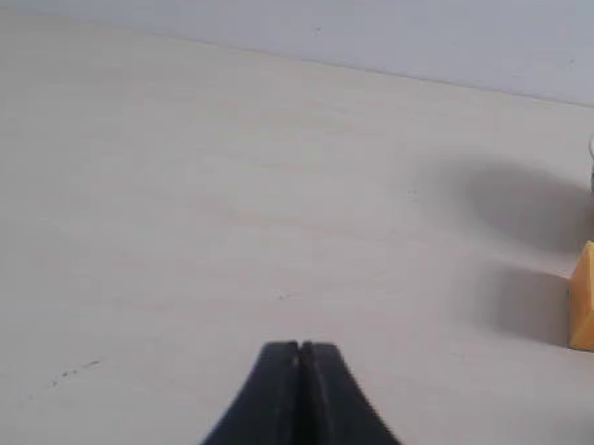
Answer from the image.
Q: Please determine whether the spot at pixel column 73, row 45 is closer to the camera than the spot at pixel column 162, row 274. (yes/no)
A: No.
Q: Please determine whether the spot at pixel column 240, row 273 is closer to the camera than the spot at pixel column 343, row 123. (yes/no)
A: Yes.
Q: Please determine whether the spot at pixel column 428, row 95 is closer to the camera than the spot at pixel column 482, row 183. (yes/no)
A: No.
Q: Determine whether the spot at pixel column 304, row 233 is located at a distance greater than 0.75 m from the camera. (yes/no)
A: No.
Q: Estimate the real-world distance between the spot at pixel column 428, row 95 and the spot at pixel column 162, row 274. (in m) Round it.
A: 0.37
